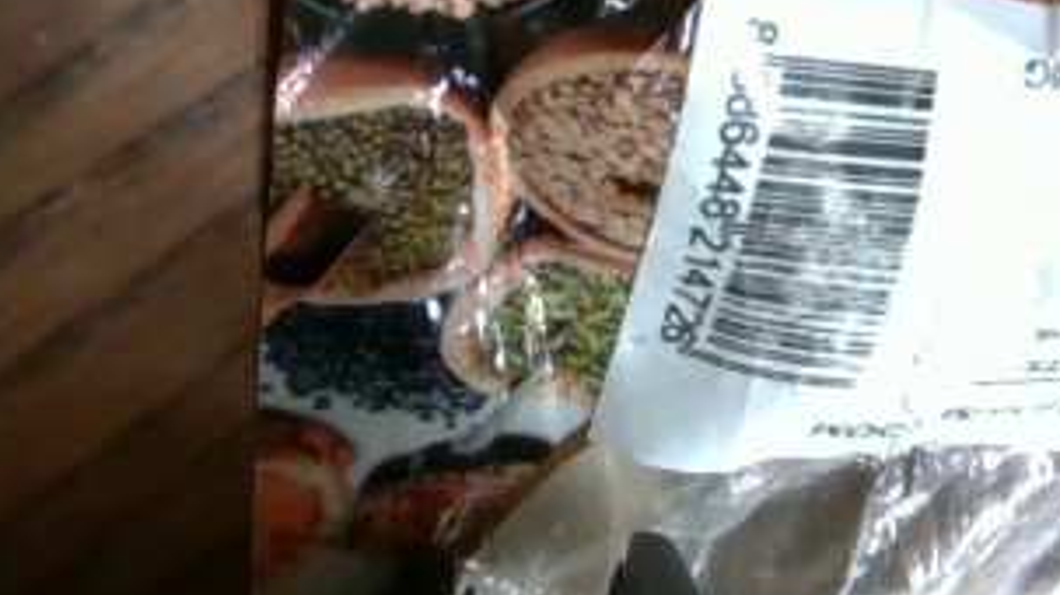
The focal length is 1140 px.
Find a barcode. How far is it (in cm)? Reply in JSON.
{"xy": [802, 302], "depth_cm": 8.6}
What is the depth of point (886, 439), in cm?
9.7
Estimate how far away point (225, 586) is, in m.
0.083
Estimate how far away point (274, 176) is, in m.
0.070
